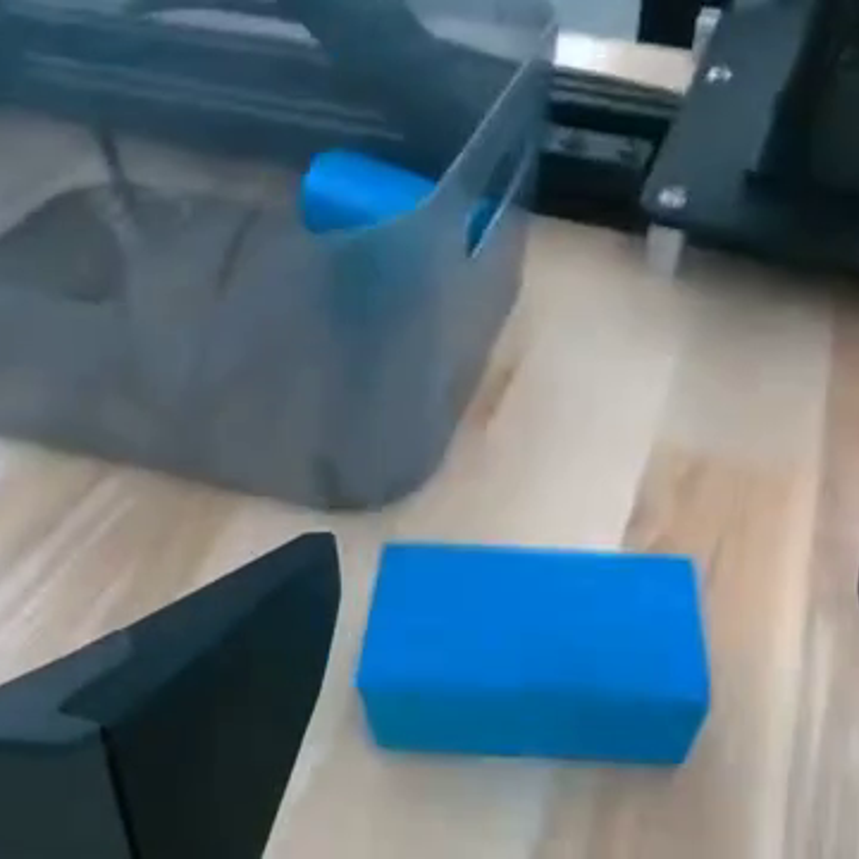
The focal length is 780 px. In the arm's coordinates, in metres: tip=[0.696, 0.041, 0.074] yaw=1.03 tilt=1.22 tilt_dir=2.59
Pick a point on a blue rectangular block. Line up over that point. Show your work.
Blue rectangular block: at (533, 650)
Spot straight below the gripper: (584, 693)
Error right in the image ~ -0.009 m
Error up in the image ~ 0.007 m
Image right, in the arm's axes = (cos(yaw), sin(yaw)) = (cos(1.03), sin(1.03)) = (0.515, 0.857)
Image up, in the arm's axes = (-sin(yaw), cos(yaw)) = (-0.857, 0.515)
Move = error right * image right + error up * image up = -0.009 * (0.515, 0.857) + 0.007 * (-0.857, 0.515) = (-0.011, -0.004) m
New position = tip + move = (0.696, 0.041) + (-0.011, -0.004) = (0.685, 0.037) m
Length of the move = sqrt((-0.011)**2 + (-0.004)**2) = 0.012 m
Lined up to begin with (within 0.02 m)? 0.012 < 0.02, so yes
